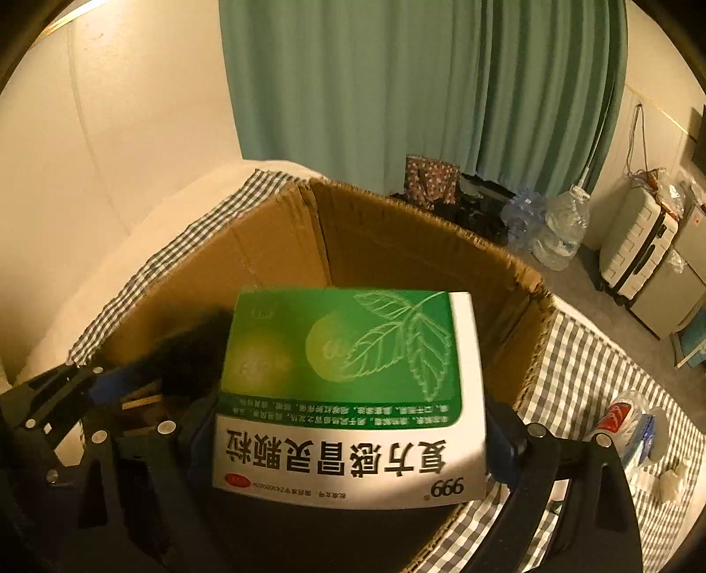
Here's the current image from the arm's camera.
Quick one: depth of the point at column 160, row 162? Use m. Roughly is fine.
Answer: 0.40
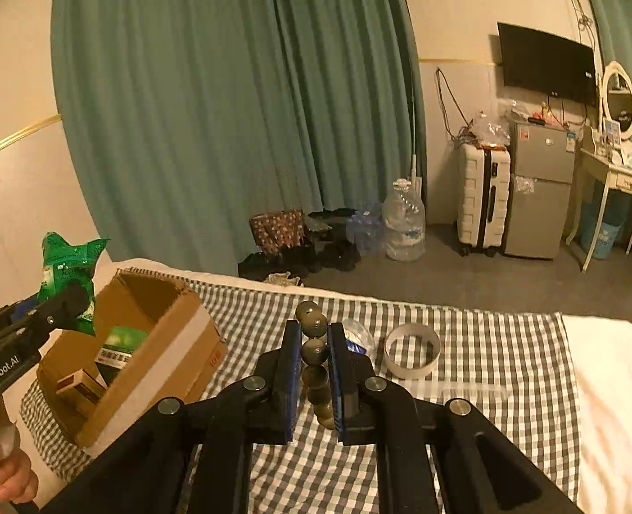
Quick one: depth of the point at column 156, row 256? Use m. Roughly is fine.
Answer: 1.01
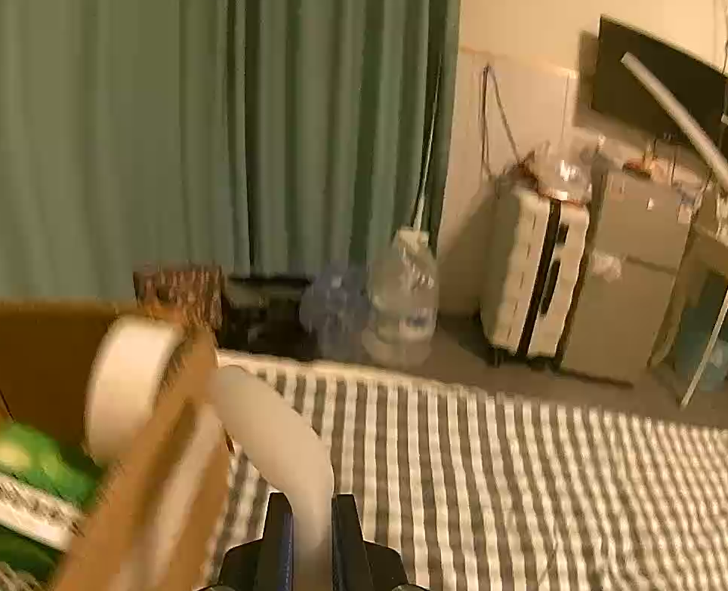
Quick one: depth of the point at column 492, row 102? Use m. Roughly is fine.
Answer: 1.70
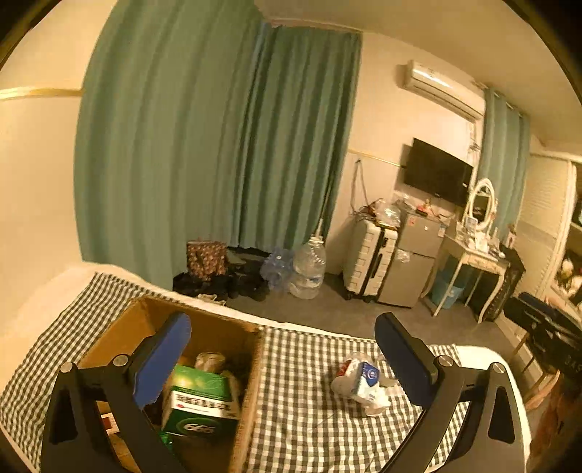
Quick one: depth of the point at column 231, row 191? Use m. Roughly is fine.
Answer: 1.91
